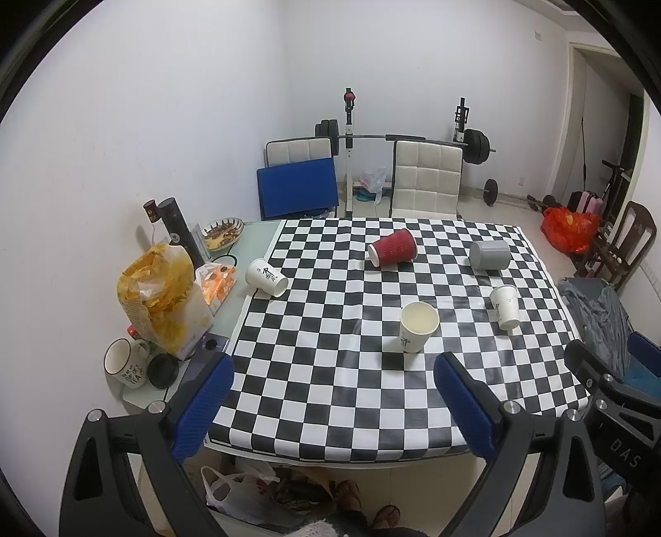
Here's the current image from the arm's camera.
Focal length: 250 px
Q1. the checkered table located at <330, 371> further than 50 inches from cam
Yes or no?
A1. No

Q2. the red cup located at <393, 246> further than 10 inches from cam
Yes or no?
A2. Yes

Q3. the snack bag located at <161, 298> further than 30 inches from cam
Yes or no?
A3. No

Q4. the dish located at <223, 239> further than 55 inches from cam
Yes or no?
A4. No

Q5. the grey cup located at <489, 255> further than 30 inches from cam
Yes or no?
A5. No

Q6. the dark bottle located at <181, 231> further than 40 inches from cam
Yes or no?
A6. No

